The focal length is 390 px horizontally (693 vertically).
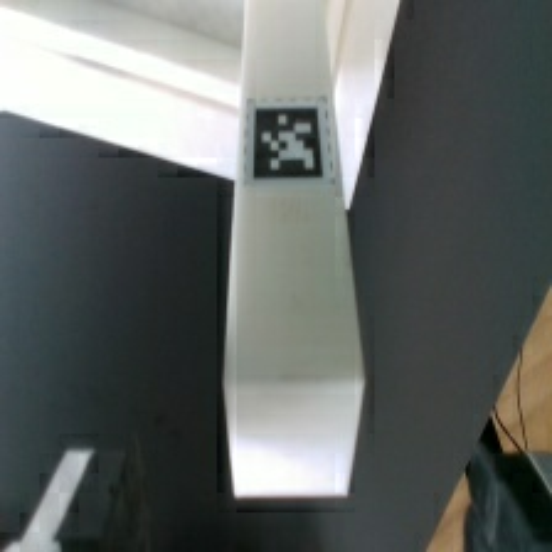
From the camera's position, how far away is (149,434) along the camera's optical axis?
30.6 centimetres

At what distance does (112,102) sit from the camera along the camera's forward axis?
0.598 ft

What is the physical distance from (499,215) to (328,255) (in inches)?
7.91

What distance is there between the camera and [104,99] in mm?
182

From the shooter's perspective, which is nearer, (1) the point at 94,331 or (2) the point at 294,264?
(2) the point at 294,264

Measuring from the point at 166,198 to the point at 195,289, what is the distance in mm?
42

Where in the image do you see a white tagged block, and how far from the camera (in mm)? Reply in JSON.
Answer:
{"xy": [296, 296], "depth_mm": 91}

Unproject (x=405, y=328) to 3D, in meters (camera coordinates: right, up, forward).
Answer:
(0.090, -0.023, 0.280)

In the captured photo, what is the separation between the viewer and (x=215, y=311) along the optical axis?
0.265 m

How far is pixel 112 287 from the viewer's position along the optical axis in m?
0.253

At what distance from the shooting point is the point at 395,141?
22.8cm

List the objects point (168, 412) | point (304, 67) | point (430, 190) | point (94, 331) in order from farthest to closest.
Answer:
point (168, 412) → point (94, 331) → point (430, 190) → point (304, 67)

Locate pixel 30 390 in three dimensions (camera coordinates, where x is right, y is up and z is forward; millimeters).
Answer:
(-180, -48, 282)

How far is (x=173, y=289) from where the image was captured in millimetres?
257

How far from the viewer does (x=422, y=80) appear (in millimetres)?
215

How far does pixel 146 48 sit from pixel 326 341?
0.442 feet

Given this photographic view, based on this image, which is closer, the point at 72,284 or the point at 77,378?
the point at 72,284

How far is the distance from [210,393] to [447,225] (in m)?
0.178
